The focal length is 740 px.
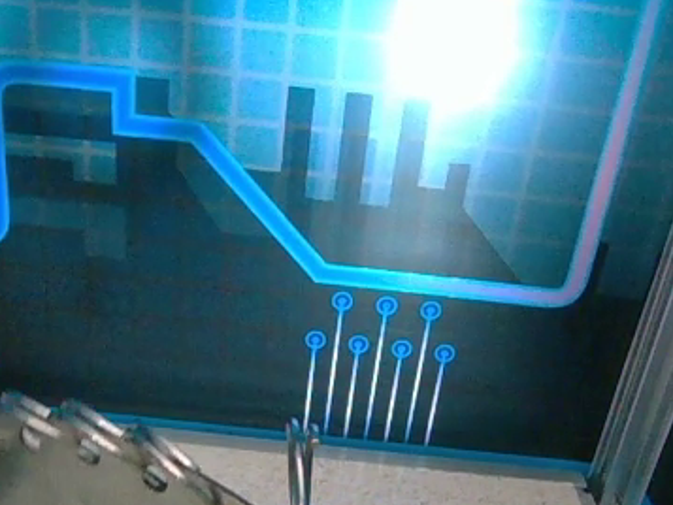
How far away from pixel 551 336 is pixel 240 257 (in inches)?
10.44

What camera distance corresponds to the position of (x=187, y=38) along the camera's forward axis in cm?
53.2

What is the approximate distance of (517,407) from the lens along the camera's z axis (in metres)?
0.647

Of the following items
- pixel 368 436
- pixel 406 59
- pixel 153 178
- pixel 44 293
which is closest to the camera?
pixel 406 59

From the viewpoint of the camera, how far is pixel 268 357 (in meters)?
0.632

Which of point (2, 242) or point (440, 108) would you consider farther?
point (2, 242)

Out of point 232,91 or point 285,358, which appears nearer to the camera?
point 232,91

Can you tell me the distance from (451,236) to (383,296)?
74 mm

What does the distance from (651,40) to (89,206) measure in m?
0.432

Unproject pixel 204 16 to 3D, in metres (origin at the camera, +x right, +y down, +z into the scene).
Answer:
(-0.094, -0.167, 0.525)

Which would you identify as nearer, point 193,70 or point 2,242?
point 193,70

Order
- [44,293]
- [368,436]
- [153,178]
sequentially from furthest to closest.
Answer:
[368,436] → [44,293] → [153,178]

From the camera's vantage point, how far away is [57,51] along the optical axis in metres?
0.535

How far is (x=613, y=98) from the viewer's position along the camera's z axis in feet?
1.787

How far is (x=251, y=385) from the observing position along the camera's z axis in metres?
0.642

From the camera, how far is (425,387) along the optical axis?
0.641 metres

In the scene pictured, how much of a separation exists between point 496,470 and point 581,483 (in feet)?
0.259

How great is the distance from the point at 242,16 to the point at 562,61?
0.229 meters

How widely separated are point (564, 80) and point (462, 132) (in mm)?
79

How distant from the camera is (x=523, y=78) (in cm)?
54.1

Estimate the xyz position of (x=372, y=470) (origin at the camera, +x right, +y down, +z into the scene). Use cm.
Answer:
(2.9, 18.1, 61.0)

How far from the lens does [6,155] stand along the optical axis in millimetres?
564

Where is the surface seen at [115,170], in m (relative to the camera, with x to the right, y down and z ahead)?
(-0.172, -0.064, 0.569)
